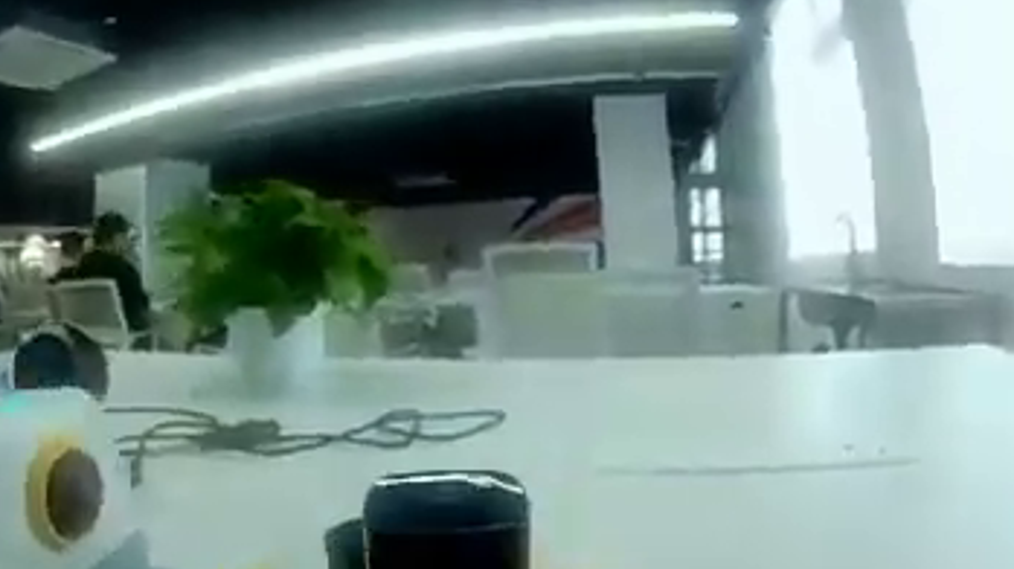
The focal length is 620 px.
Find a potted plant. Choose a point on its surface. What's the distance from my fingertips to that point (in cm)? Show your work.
Where the fingertips would meet: at (489, 543), depth ≈ 12.8 cm
Potted plant: at (271, 256), depth ≈ 82.8 cm
Forward = object depth − fingertip depth = 82.8 − 12.8 = 70.0 cm
Right of the fingertips ≈ -24.1 cm
Down from the fingertips ≈ -10.5 cm
Distance = √(forward² + right² + down²) = √(70.0² + (-24.1)² + (-10.5)²) = 74.8 cm
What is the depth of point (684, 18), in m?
3.608
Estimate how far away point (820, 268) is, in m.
2.940
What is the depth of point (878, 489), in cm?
36.3
